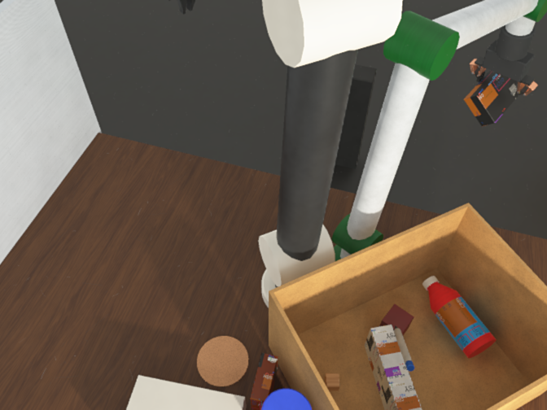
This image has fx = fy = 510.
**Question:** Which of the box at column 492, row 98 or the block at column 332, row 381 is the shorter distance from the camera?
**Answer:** block

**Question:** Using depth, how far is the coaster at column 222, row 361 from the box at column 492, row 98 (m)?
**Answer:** 0.849

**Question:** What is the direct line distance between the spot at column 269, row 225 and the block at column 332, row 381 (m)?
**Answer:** 0.381

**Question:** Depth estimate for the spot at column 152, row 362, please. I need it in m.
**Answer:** 0.961

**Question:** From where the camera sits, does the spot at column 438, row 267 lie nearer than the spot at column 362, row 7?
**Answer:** no

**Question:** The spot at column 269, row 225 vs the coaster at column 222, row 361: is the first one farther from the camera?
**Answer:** yes

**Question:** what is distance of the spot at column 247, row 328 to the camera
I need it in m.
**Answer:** 1.005

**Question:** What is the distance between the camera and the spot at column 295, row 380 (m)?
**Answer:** 0.865

